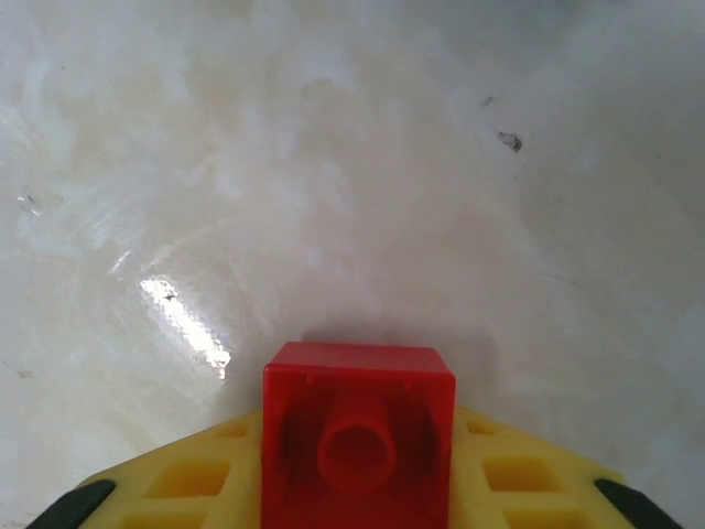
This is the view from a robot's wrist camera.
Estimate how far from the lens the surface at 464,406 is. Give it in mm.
About 94mm
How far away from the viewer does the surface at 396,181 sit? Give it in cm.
About 9.2cm
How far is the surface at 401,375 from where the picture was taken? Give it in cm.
About 7.5cm
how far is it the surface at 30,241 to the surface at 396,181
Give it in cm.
About 8.2cm
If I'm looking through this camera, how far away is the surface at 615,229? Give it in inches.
About 3.6in
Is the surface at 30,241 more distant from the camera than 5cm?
Yes
